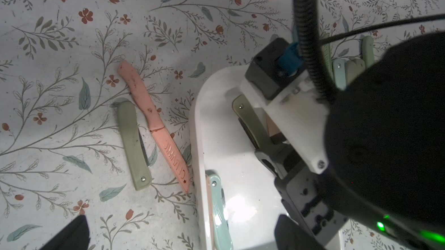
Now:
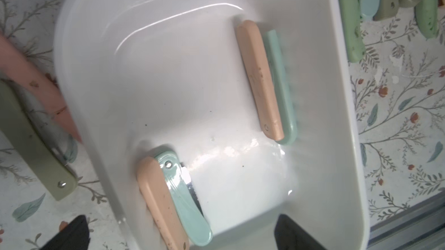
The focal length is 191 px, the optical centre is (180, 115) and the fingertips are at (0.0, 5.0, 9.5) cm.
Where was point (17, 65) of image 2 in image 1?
[144, 97]
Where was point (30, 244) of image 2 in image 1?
[102, 222]
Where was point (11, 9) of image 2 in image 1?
[147, 66]
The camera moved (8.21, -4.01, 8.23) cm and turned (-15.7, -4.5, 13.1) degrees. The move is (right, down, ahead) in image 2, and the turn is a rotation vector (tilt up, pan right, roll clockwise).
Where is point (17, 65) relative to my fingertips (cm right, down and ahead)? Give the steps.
Match in image 1: (144, 97)
Lens distortion: small
Corrected for the turn = (144, 97) rotated by (15.7, 4.5, -13.1) degrees = (148, 50)
Disparity in x = 148 - 17 = 131 px
Pixels from centre = 148 - 180 = -32 px
Depth = (focal length × move right - pixels from centre × move ahead) / disparity = (191 × 8.21 - (-32) × 8.23) / 131 = (1568.11 - (-263.36)) / 131 = 1831.47 / 131 = 14.0 cm
Right of the camera ≈ -12.0 cm
Down from the camera ≈ -3.4 cm
Offset = (right, down, depth) - fingertips = (-12.0, -3.4, 14.0) - (0.0, 5.0, 9.5) = (-12.0, -8.4, 4.5) cm
Would closing now pinch that exact spot? no
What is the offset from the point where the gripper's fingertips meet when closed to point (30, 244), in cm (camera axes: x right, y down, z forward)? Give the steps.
Match in image 1: (102, 222)
Lens distortion: small
Corrected for the turn = (102, 222) rotated by (15.7, 4.5, -13.1) degrees = (144, 171)
Disparity in x = 144 - 30 = 114 px
Pixels from centre = 144 - 180 = -36 px
Depth = (focal length × move right - pixels from centre × move ahead) / disparity = (191 × 8.21 - (-36) × 8.23) / 114 = (1568.11 - (-296.28)) / 114 = 1864.39 / 114 = 16.4 cm
Right of the camera ≈ -13.0 cm
Down from the camera ≈ 10.4 cm
Offset = (right, down, depth) - fingertips = (-13.0, 10.4, 16.4) - (0.0, 5.0, 9.5) = (-13.0, 5.4, 6.9) cm
Would closing now pinch that exact spot? no
